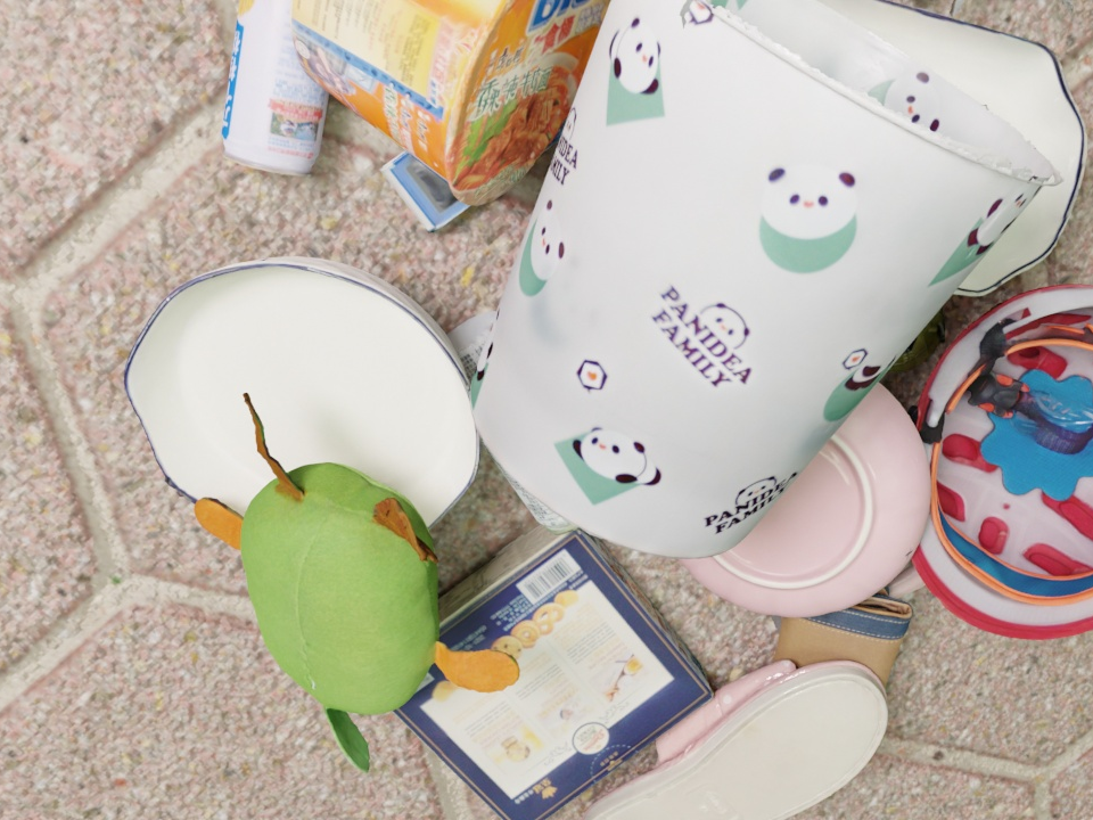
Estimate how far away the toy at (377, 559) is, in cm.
61.0
